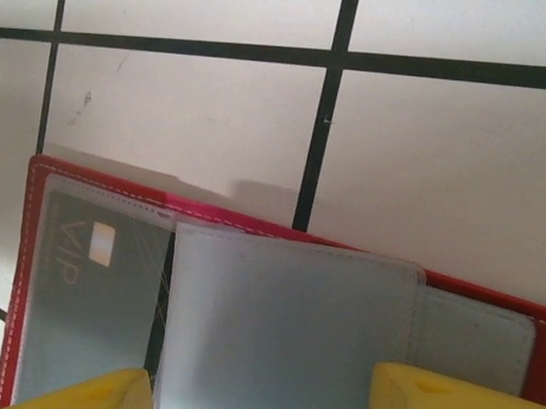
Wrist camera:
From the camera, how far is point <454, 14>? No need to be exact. 9 cm
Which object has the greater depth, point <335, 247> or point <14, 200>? Point <14, 200>
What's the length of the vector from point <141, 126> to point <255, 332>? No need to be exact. 7 cm
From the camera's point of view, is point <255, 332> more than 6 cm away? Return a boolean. True
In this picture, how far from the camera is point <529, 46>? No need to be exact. 9 cm
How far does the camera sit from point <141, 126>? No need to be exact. 13 cm
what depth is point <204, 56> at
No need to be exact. 12 cm
